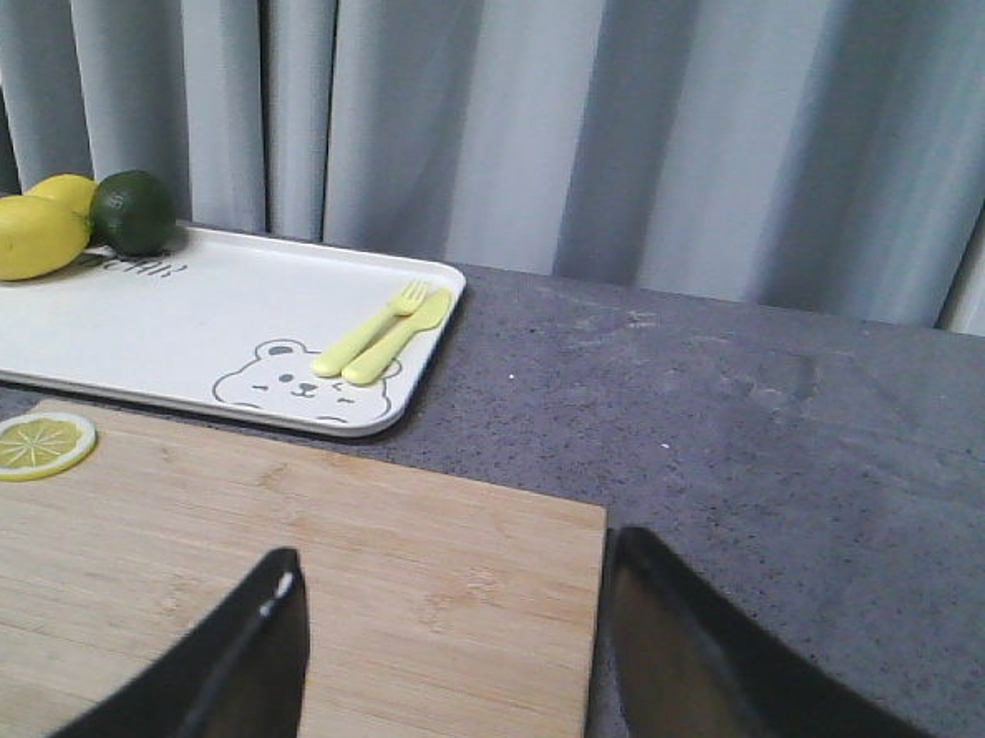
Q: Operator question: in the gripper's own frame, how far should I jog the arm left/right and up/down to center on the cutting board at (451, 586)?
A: 0.3 cm to the left, then 14.4 cm down
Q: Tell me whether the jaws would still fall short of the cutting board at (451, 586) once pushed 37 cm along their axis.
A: no
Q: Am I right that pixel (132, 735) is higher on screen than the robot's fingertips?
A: no
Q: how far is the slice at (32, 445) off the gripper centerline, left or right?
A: 22.3 cm to the left
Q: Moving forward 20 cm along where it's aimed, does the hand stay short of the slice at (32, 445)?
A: yes
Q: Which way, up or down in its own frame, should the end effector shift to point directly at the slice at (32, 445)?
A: down
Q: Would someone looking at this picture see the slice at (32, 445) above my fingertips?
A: yes
